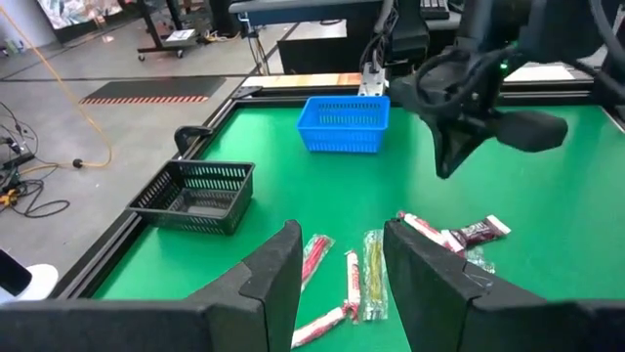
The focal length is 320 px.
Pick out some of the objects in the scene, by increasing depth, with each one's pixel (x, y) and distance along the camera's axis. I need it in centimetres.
1. red and white wrapped candy: [317, 328], 31.8 cm
2. red and white wrapped candy: [353, 302], 33.2 cm
3. clear plastic wrapper: [375, 303], 33.7 cm
4. dark brown candy wrapper: [491, 228], 38.6 cm
5. clear plastic wrapper: [318, 245], 40.2 cm
6. black plastic basket: [194, 196], 50.6 cm
7. blue plastic basket: [339, 123], 61.6 cm
8. black floor mat: [176, 89], 318.3 cm

